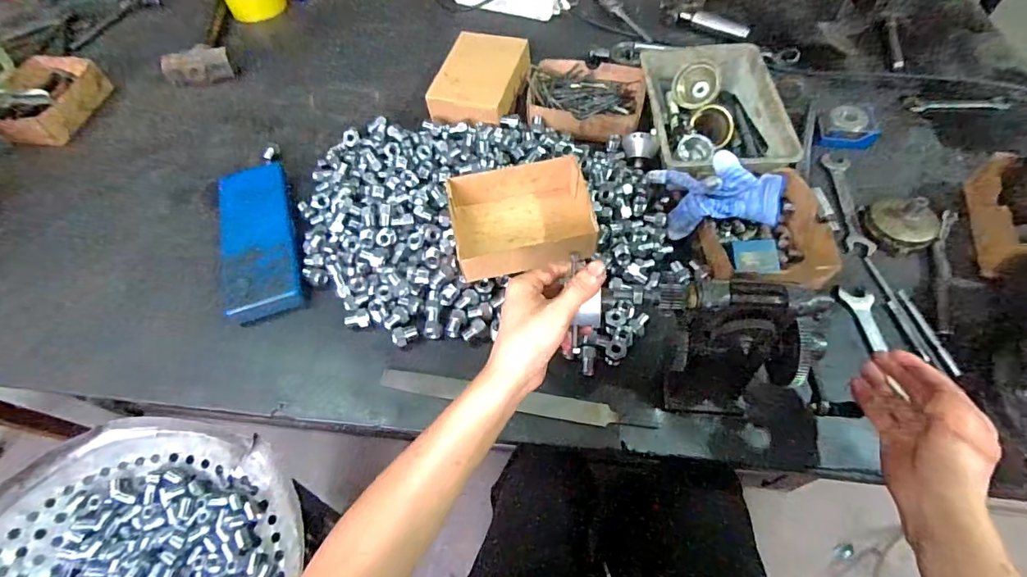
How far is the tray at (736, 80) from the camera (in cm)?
69.0
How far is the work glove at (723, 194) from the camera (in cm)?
59.2
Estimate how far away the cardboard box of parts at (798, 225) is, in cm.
59.3
